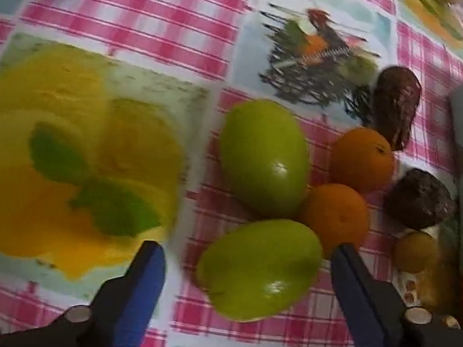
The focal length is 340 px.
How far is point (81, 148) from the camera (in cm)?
14.1
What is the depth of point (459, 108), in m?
0.230
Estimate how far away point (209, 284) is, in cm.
12.0
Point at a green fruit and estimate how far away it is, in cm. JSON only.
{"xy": [259, 277], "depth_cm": 11.8}
